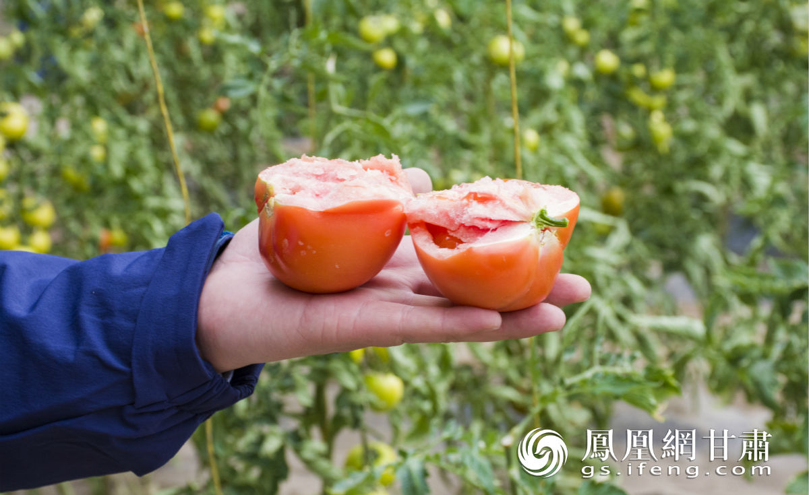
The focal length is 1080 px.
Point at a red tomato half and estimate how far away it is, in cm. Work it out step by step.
Pixel: (493, 240)
Opposite edges: (414, 245), (570, 236)
Size in pixels = sqrt((570 - 414)^2 + (245 - 236)^2) = 156 px
Real size ≈ 7.7 cm
Distance from the camera = focal length * real size / size in pixels = 1080 * 7.7 / 156 = 53.3 cm
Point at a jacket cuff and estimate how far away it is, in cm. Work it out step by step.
Pixel: (177, 330)
Opposite edges: (182, 409), (189, 225)
Size in pixels = sqrt((189 - 182)^2 + (409 - 225)^2) = 184 px
Real size ≈ 9.2 cm
Distance from the camera = focal length * real size / size in pixels = 1080 * 9.2 / 184 = 54.0 cm
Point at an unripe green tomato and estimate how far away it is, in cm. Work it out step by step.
Pixel: (375, 458)
Opposite edges: (348, 452), (395, 472)
Size in pixels = sqrt((395 - 348)^2 + (472 - 452)^2) = 51 px
Real size ≈ 3.9 cm
Distance from the camera = focal length * real size / size in pixels = 1080 * 3.9 / 51 = 82.6 cm
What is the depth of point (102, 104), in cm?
94.6
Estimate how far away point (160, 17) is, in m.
0.978
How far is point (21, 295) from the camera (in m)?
0.556
